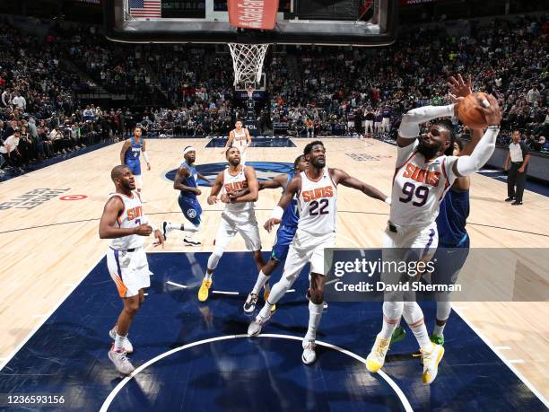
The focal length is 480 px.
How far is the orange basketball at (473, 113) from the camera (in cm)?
357.4
